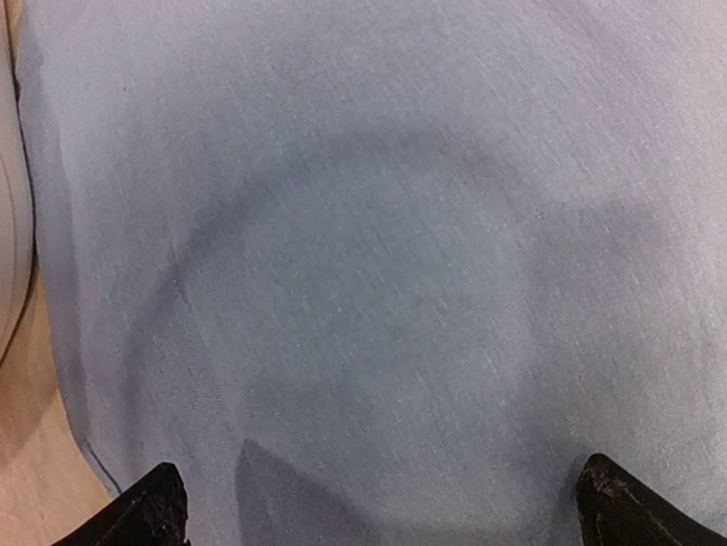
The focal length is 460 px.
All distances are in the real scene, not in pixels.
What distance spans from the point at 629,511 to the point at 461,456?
0.042 meters

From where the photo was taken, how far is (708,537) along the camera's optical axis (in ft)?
0.173

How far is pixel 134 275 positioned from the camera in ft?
0.438

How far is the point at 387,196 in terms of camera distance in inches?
4.24

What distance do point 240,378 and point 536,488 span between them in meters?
0.081

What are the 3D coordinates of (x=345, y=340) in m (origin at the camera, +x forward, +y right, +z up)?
(0.111, -0.004, -0.016)

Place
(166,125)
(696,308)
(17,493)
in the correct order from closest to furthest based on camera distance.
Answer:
(696,308)
(166,125)
(17,493)

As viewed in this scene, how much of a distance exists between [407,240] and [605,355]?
52mm

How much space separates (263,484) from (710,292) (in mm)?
124

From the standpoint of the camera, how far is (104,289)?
137mm

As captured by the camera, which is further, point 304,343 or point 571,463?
point 304,343

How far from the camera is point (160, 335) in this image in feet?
0.423

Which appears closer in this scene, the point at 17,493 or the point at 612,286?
the point at 612,286

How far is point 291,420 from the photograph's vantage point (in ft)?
0.378

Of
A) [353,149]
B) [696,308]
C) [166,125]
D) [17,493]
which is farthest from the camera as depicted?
[17,493]

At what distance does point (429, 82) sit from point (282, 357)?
0.078m

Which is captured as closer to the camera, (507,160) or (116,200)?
(507,160)

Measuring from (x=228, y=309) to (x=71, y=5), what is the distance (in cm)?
17.2

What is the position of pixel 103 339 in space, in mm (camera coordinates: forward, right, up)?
(137, -87, -23)

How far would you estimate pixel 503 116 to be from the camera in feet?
0.322

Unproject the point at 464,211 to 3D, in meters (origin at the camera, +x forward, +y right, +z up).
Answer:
(0.101, 0.023, 0.014)

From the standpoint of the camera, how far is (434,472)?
0.339ft

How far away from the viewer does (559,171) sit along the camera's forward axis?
0.308 ft
